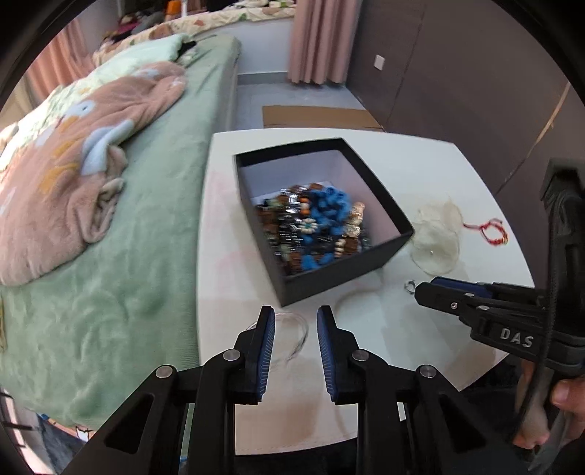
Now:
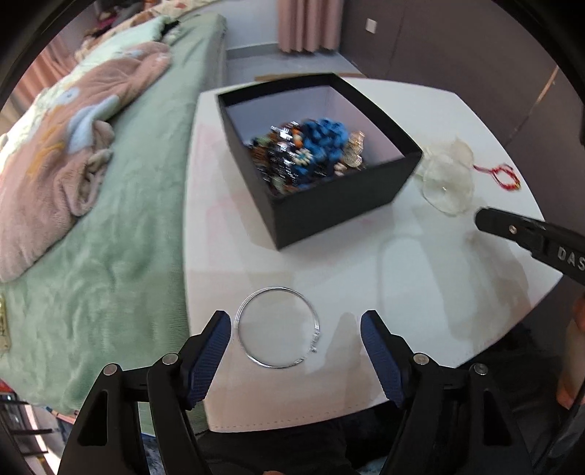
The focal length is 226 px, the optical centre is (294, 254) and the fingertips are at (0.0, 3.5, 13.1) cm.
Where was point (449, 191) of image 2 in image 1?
[436, 254]
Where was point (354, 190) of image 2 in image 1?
[351, 266]
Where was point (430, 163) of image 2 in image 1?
[421, 229]
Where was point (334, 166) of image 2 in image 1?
[336, 241]
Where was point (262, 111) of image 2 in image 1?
[274, 171]
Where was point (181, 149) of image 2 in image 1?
[194, 193]
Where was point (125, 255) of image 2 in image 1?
[139, 292]
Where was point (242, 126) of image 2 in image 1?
[254, 184]
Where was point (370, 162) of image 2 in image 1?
[367, 230]
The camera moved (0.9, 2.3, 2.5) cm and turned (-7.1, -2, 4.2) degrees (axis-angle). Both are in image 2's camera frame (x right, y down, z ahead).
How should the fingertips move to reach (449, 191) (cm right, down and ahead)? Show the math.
Same point in image 1: (436, 254)
Lens distortion: too large to triangulate
Estimated depth ≈ 16.8 cm
Right of the camera ≈ 14.5 cm
Down from the camera ≈ -5.8 cm
Offset = (right, down, depth) - fingertips = (14.5, -5.8, 16.8) - (0.0, 3.5, 13.1) = (14.5, -9.3, 3.7) cm
Between the fingers? no
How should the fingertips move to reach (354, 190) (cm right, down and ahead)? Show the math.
Same point in image 1: (351, 266)
Lens distortion: too large to triangulate
Estimated depth ≈ 12.1 cm
Right of the camera ≈ 3.4 cm
Down from the camera ≈ -3.6 cm
Offset = (right, down, depth) - fingertips = (3.4, -3.6, 12.1) - (0.0, 3.5, 13.1) = (3.4, -7.1, -1.0) cm
Between the fingers? no
